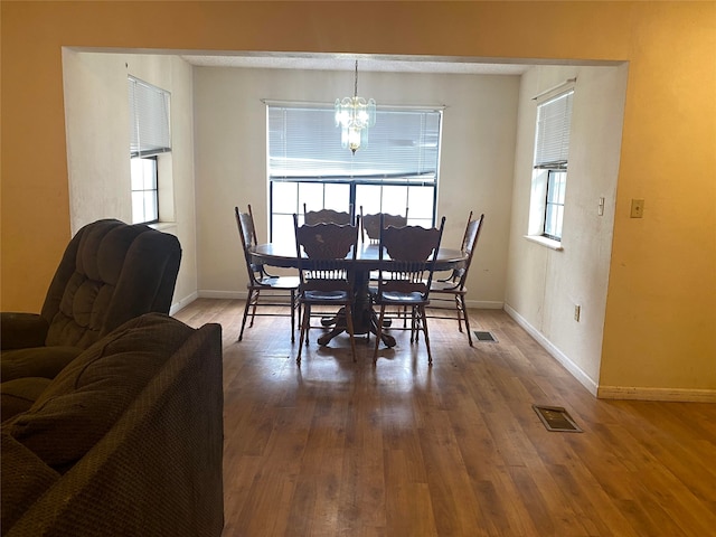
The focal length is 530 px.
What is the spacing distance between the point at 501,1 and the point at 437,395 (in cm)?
230

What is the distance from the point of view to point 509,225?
5.46 m

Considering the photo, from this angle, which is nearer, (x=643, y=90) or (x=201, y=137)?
(x=643, y=90)

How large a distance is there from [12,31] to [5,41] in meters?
0.07

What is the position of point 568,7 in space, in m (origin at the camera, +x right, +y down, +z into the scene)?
(1.17, -1.45, 2.91)

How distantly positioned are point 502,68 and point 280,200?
258cm

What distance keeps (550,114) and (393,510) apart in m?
3.60

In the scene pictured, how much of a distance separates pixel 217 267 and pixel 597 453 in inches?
164

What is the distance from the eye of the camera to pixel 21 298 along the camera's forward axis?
10.6 ft

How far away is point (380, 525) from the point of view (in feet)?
6.42

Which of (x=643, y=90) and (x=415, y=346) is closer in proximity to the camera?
(x=643, y=90)

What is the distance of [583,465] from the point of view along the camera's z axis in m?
2.42

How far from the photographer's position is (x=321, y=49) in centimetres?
299

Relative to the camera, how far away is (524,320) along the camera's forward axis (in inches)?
190

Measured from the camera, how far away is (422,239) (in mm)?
3572

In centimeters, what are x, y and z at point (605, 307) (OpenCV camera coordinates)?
(148, 23, 315)

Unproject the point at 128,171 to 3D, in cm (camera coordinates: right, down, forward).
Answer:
(-171, -72, 390)

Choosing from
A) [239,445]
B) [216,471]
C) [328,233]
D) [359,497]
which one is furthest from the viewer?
[328,233]

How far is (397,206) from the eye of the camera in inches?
222

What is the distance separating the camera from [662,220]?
3.03 meters

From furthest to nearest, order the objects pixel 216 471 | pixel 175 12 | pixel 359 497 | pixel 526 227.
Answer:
pixel 526 227 > pixel 175 12 > pixel 359 497 > pixel 216 471

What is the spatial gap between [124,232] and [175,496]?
4.76 ft

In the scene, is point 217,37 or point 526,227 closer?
point 217,37
